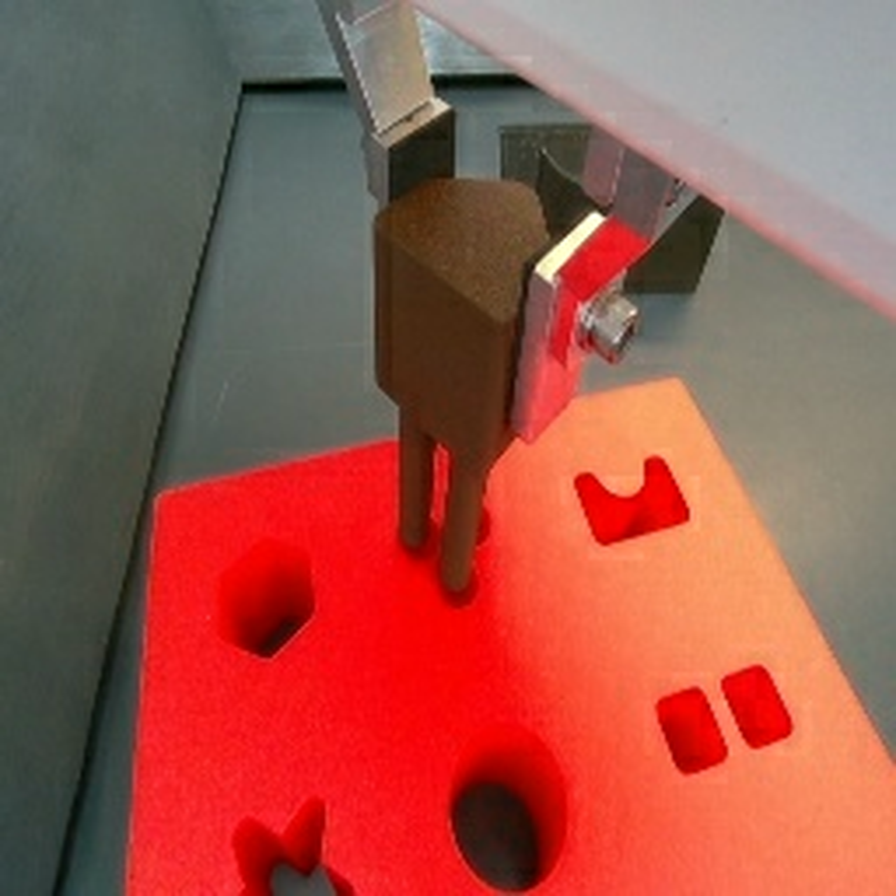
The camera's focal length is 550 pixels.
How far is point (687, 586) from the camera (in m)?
0.20
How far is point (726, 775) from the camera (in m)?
0.17
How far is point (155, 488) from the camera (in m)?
0.28
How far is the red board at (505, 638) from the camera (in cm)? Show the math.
Physical span ≈ 23.4 cm
Opposite edges: (148, 638), (820, 638)
Apparent span = 820 - 148 = 672 px
Depth = focal length × physical span / apparent span = 550 × 23.4 / 672 = 19.2 cm
